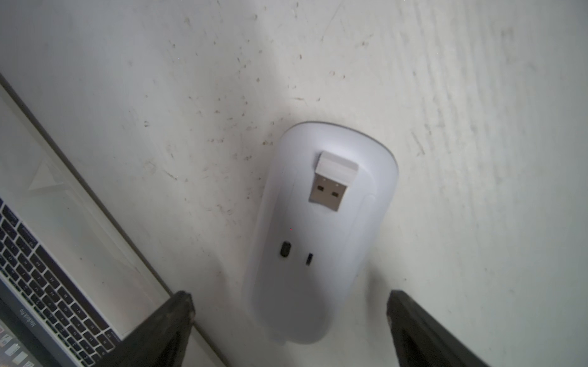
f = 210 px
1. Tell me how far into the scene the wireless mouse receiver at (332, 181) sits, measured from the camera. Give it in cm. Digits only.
8.6
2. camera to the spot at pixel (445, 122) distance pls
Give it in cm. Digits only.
8.7
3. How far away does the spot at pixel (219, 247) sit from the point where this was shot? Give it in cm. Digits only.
13.8
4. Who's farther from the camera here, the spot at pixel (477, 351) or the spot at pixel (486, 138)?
spot at pixel (477, 351)
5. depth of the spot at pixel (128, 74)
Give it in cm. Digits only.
11.7
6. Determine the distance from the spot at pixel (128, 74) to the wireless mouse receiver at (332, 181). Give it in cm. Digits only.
12.7
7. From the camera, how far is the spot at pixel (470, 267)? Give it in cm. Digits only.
10.2
